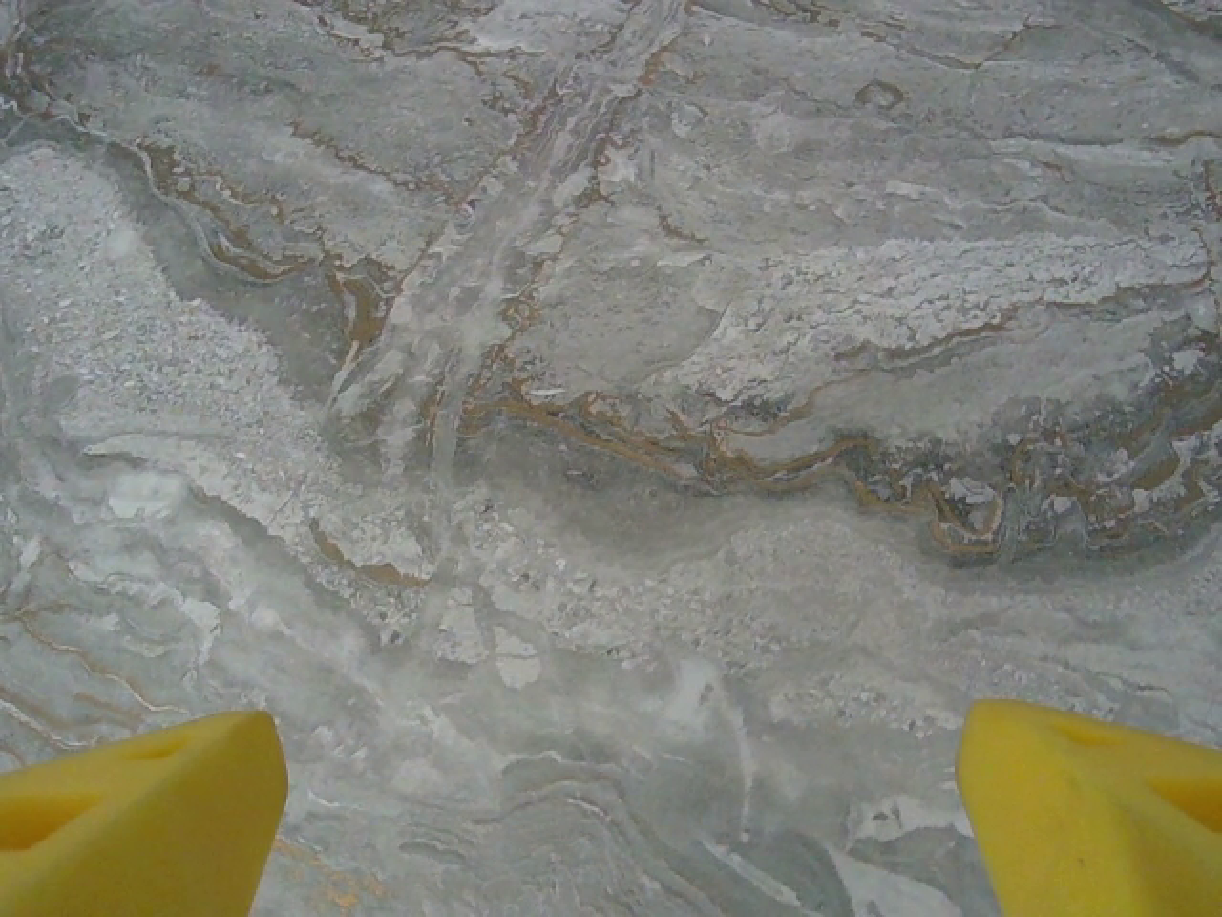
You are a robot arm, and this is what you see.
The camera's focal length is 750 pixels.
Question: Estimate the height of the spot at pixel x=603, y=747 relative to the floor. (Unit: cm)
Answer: 0.0

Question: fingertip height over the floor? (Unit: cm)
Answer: 10.1

